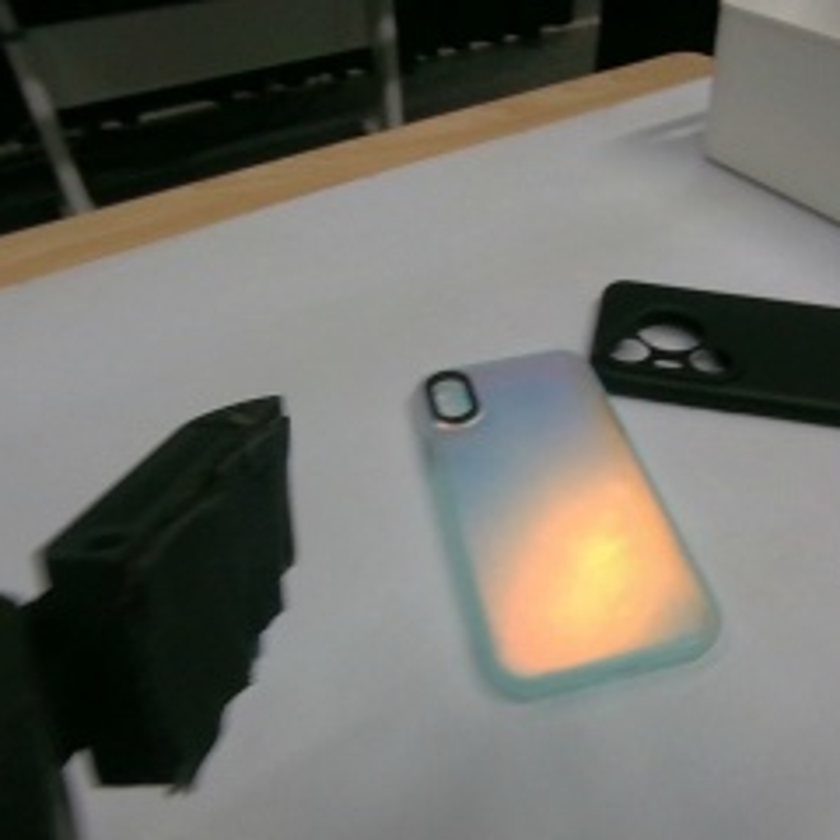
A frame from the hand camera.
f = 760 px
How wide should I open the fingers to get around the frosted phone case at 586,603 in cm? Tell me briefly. 7.8 cm
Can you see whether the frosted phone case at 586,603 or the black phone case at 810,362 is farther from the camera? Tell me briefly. Looks like the black phone case.
